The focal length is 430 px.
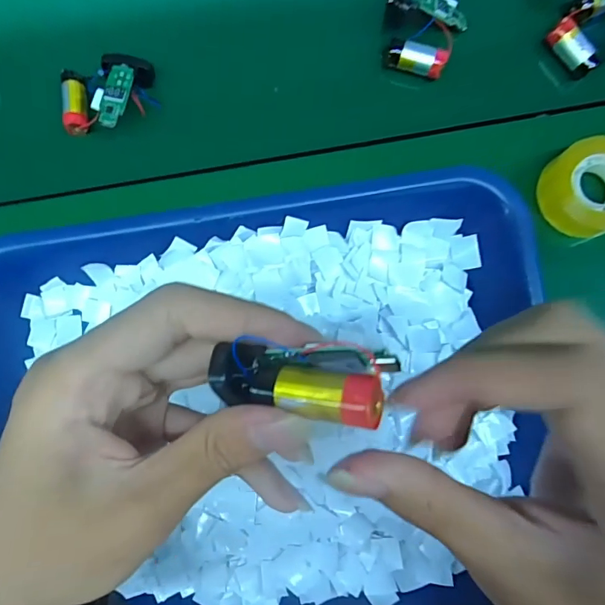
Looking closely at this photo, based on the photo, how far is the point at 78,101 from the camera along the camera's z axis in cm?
28.3

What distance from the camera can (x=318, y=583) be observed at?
9.37 inches

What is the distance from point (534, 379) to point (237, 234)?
0.608 ft

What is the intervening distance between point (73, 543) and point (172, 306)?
0.076 meters

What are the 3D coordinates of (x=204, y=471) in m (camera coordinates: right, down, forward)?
(-0.030, 0.051, 0.124)

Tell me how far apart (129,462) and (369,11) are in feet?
1.077

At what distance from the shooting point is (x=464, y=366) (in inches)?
4.81

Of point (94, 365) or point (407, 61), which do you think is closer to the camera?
point (94, 365)

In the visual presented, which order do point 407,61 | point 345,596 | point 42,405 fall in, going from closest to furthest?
1. point 42,405
2. point 345,596
3. point 407,61

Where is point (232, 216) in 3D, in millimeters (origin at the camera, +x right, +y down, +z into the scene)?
(-41, -48, 252)

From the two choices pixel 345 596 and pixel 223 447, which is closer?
pixel 223 447

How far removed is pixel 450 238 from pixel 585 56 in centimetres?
14.3

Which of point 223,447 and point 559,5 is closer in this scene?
point 223,447

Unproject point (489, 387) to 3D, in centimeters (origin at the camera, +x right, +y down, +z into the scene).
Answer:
(4.8, 2.3, 11.8)

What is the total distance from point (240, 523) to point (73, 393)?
16.8cm

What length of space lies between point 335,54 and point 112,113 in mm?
158

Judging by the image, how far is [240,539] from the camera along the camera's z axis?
0.784 ft

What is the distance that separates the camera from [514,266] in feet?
0.872

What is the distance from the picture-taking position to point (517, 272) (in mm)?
265

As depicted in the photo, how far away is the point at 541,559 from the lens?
124 millimetres

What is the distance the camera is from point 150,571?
24.3 centimetres

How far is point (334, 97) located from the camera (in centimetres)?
32.4

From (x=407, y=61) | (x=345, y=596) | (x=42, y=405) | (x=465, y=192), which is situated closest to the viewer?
(x=42, y=405)
